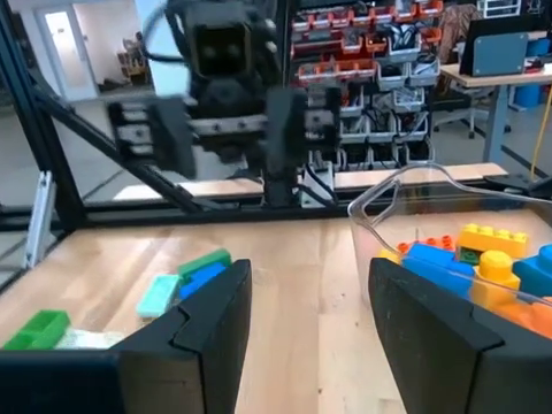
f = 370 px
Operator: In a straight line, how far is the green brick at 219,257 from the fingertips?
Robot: 0.352 m
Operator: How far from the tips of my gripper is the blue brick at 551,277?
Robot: 0.329 m
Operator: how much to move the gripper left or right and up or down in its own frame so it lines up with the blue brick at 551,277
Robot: right: 0.239 m, then down: 0.118 m
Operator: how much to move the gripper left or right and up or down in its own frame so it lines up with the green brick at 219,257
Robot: left: 0.077 m, then down: 0.157 m
